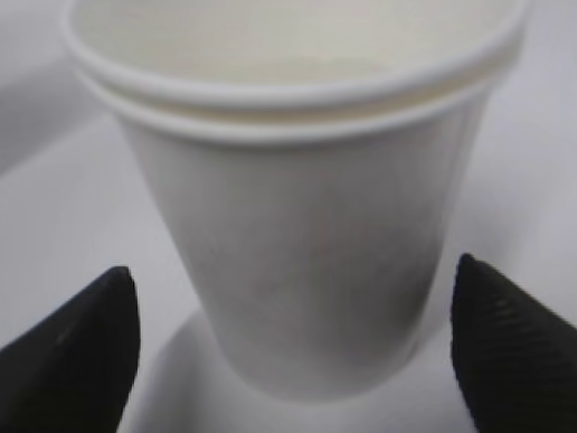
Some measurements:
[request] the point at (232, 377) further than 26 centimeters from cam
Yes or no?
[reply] no
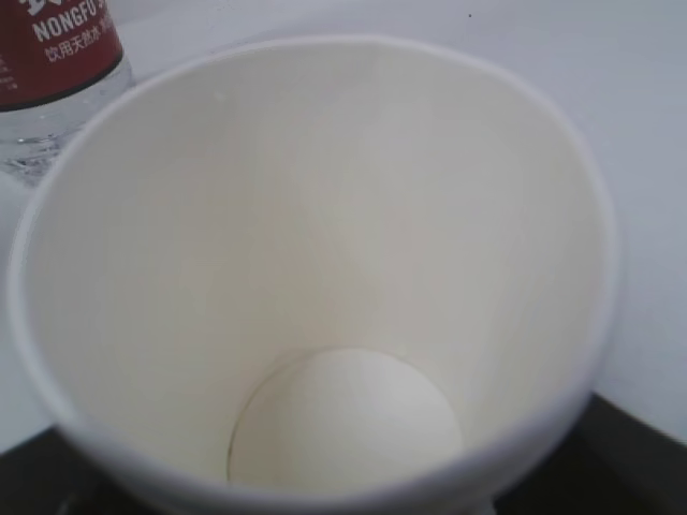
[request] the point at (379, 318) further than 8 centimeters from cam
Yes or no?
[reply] yes
